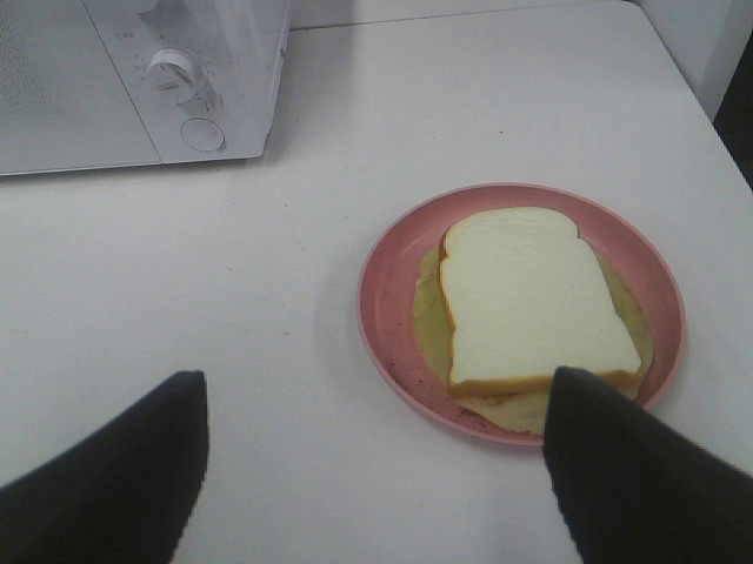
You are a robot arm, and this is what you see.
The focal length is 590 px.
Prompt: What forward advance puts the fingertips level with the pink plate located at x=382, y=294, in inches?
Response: 11.4in

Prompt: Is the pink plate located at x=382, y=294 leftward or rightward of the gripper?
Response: right

